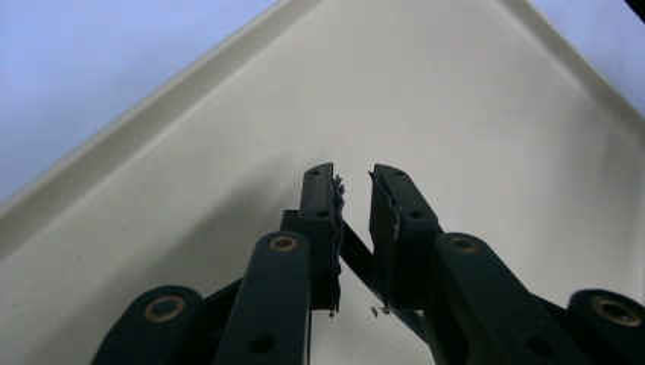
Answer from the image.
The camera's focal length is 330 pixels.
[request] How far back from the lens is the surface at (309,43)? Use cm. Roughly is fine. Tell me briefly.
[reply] Its depth is about 16 cm.
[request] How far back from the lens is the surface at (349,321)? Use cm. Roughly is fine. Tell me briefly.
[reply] Its depth is about 12 cm.
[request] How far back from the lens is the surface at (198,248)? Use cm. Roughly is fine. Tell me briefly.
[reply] Its depth is about 11 cm.
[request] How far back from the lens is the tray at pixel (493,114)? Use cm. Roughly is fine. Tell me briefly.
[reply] Its depth is about 20 cm.
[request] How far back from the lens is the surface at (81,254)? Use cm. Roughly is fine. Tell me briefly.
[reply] Its depth is about 10 cm.
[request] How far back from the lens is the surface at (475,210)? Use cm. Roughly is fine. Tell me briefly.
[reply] Its depth is about 17 cm.
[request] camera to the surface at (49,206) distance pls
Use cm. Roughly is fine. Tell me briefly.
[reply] The surface at (49,206) sits about 9 cm away.
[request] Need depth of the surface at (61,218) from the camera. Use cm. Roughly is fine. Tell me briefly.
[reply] It's 10 cm away.
